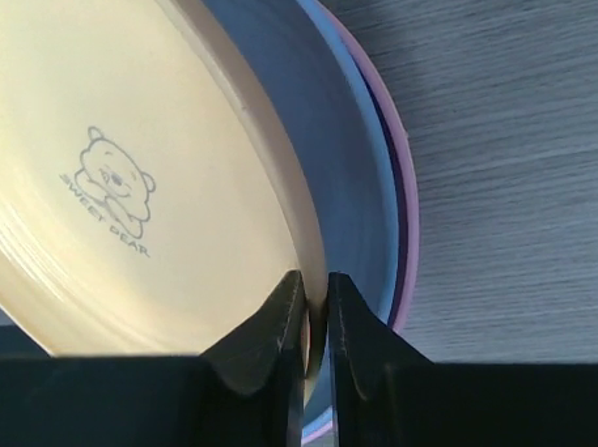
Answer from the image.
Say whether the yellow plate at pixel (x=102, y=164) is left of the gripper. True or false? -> True
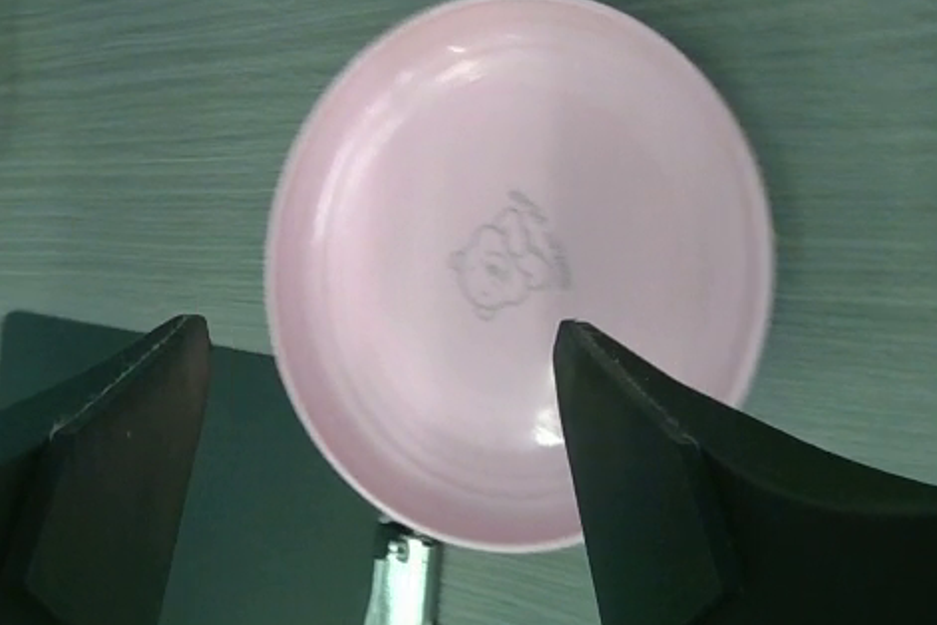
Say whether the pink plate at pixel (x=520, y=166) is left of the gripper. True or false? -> False
